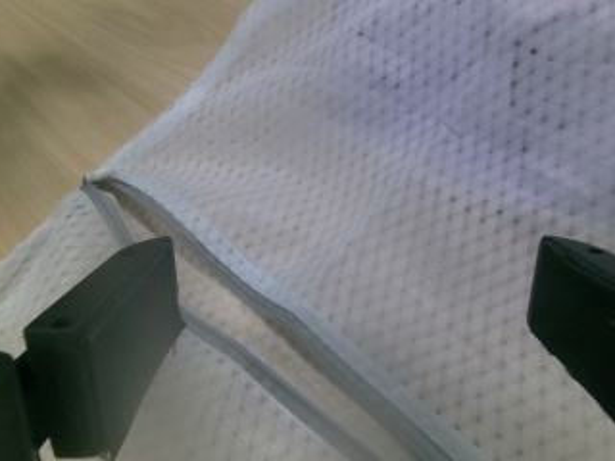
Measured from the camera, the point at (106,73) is 0.275 m away.
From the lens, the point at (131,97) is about 0.257 m away.
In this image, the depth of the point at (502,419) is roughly 0.127 m.
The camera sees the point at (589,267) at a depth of 0.074 m.
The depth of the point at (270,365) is 0.152 m.
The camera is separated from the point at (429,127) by 0.179 m.
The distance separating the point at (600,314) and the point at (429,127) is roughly 0.123 m.
